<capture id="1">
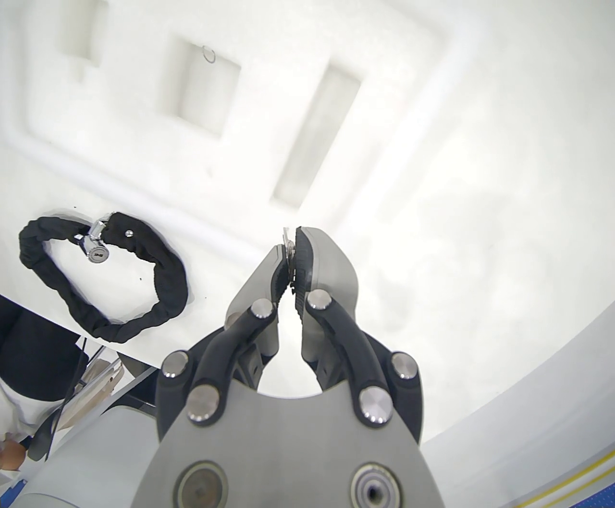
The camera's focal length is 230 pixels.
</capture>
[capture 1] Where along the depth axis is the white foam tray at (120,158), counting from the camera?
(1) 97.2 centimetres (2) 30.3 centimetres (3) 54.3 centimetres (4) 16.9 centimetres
4
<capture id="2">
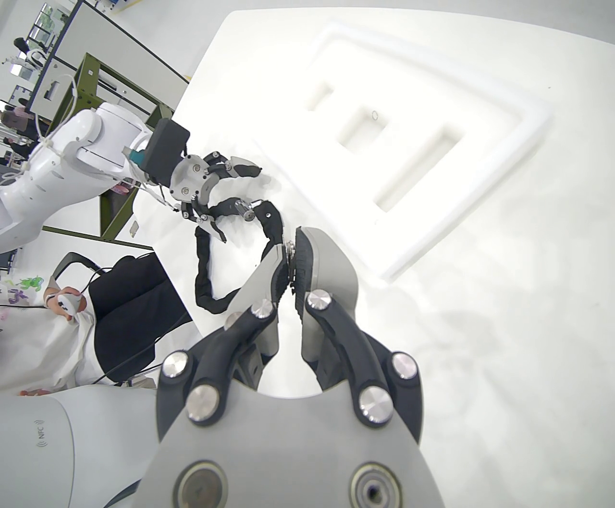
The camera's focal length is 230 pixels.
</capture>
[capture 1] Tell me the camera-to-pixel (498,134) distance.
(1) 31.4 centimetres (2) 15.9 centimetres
2
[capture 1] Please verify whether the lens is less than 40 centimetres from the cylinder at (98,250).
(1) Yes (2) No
1
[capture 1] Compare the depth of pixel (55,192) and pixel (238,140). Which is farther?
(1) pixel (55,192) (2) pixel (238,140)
1
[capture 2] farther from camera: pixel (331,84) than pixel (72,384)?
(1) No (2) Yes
1
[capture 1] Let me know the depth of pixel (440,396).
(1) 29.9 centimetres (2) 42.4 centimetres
1
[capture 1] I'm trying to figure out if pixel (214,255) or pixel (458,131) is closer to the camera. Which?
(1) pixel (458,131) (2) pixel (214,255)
1
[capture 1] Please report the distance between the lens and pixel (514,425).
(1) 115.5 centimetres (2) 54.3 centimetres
1
